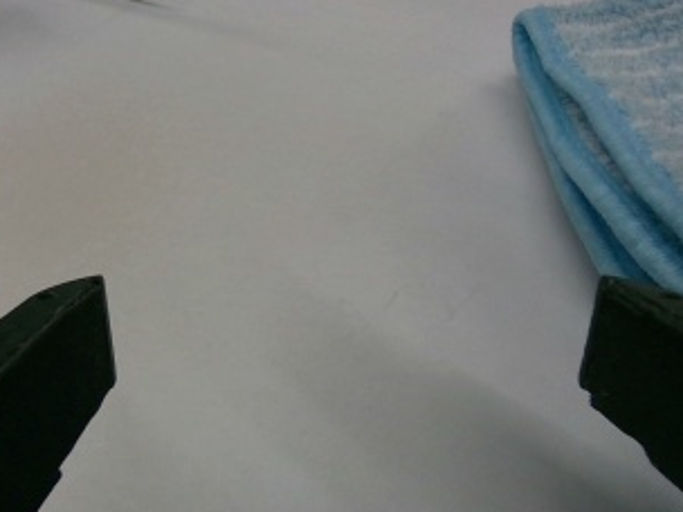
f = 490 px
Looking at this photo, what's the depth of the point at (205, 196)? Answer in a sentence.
The scene depth at the point at (205, 196) is 20.5 cm.
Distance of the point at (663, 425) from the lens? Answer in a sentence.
The depth of the point at (663, 425) is 7.9 cm.
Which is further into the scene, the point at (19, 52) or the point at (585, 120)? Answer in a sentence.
Of the point at (19, 52) and the point at (585, 120), the one sitting further away is the point at (19, 52).
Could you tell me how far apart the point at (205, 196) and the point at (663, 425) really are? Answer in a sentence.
The distance separating the point at (205, 196) and the point at (663, 425) is roughly 17.3 cm.
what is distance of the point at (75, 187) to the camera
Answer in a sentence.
The point at (75, 187) appears at a camera distance of 22.7 cm.
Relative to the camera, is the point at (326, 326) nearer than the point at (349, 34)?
yes
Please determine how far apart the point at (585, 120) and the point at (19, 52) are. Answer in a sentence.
The distance separating the point at (585, 120) and the point at (19, 52) is roughly 37.8 cm.
